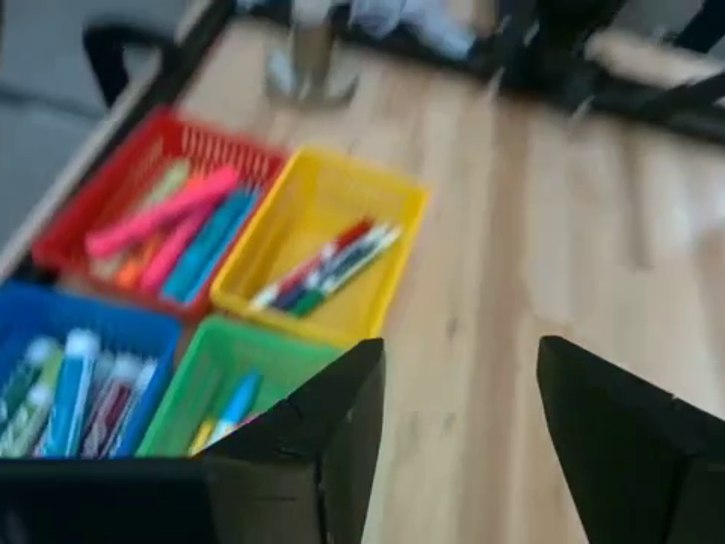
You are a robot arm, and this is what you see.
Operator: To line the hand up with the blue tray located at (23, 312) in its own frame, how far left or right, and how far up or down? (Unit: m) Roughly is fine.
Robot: 0.26 m left / 0.07 m down
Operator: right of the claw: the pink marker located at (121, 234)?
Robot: no
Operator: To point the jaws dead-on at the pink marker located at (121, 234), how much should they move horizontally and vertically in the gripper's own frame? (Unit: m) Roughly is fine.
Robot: 0.23 m left / 0.04 m down
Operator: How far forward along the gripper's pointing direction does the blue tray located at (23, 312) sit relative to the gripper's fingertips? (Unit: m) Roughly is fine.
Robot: about 0.18 m
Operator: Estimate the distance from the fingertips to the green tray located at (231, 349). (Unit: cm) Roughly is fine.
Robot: about 25 cm
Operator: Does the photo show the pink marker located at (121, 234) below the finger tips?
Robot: no
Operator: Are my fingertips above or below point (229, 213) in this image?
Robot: below
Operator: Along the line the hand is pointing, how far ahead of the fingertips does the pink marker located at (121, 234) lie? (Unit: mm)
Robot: about 240 mm
